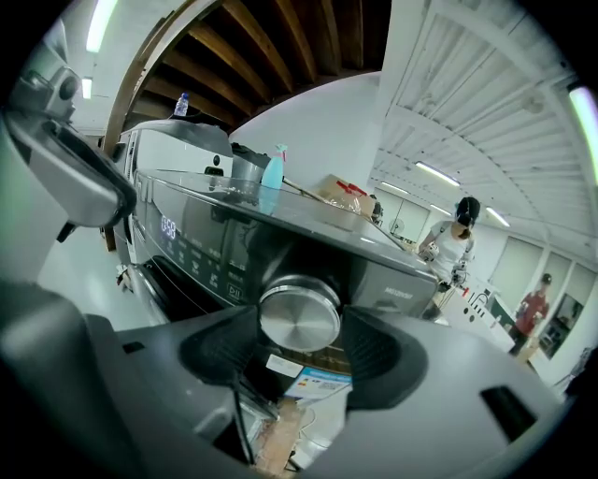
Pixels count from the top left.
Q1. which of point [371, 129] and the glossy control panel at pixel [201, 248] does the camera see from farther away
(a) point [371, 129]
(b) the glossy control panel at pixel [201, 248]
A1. (a) point [371, 129]

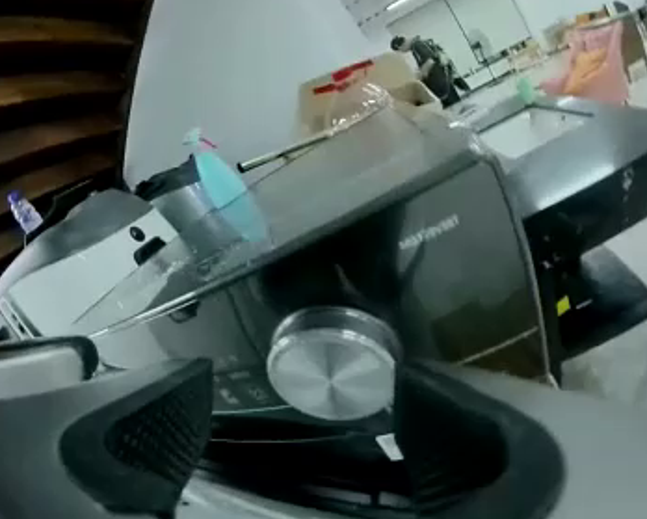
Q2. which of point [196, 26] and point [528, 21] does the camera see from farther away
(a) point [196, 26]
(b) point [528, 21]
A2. (b) point [528, 21]

